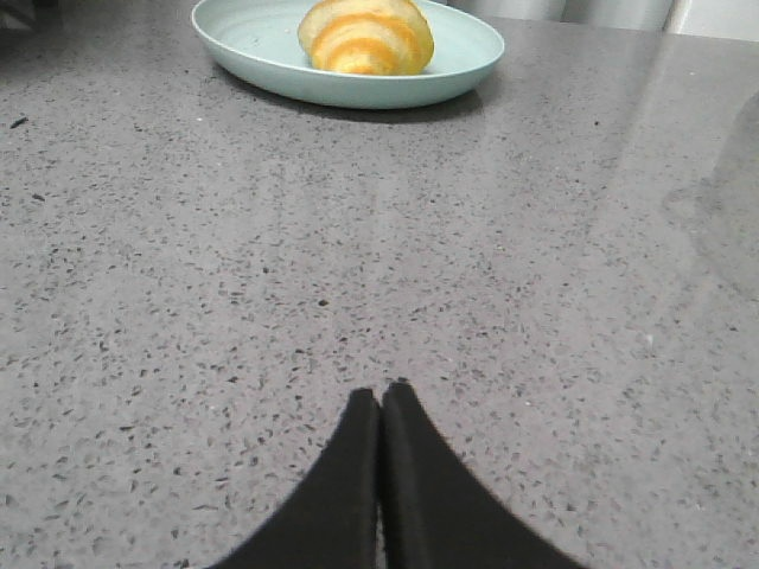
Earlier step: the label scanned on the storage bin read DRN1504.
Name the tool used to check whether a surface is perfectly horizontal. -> A spirit level
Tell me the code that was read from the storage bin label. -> DRN1504
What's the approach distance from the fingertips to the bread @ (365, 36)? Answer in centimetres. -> 26.1 cm
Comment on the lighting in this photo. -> The lighting is soft and fairly even, with a slight sheen on the surface.
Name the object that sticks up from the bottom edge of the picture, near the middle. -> A dark gripper tip
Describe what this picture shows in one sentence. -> A speckled grey countertop with a pale green plate holding a golden-brown bread roll at the far side, and a dark pointed gripper at the bottom edge.
